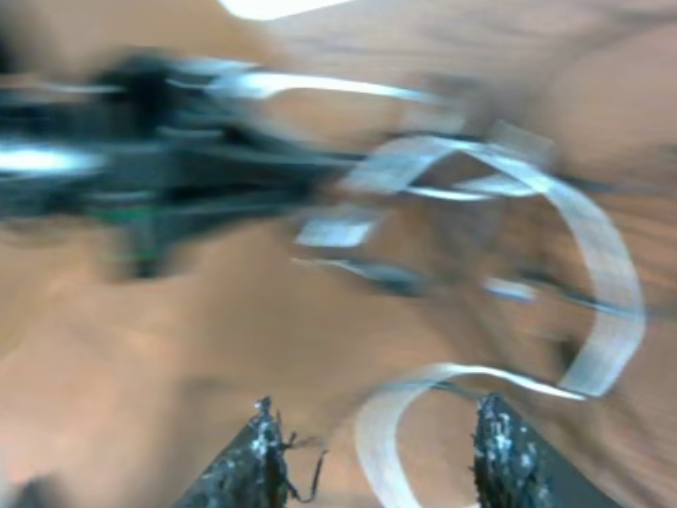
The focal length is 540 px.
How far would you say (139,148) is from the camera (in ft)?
0.739

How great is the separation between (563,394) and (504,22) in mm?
390

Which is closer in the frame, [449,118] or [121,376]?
[449,118]

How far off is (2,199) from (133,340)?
427mm

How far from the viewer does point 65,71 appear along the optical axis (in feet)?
2.803

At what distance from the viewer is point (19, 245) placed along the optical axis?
856mm

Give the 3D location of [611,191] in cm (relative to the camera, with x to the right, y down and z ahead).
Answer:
(18.3, -4.2, 35.0)

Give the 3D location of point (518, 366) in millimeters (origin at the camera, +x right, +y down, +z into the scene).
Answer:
(112, 70, 327)

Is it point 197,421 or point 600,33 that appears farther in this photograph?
point 197,421

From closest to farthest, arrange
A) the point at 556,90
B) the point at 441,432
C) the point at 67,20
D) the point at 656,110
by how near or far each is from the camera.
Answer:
the point at 441,432, the point at 656,110, the point at 556,90, the point at 67,20

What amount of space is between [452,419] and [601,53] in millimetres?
314

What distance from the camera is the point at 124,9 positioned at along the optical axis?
34.71 inches

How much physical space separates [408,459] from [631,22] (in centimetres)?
38.1

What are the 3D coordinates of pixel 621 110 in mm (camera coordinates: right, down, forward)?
(207, -105, 382)

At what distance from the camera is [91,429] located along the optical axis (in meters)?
0.596

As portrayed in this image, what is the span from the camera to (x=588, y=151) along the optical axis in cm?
38.1

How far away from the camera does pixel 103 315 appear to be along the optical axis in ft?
2.404

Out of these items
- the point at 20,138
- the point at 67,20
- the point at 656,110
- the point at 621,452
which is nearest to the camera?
the point at 20,138

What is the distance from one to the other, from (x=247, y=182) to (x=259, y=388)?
10.69 inches

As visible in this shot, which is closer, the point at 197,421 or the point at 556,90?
the point at 556,90

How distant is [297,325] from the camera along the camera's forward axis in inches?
18.76

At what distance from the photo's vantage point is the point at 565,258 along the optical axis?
0.346 metres

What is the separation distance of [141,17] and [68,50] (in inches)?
5.13
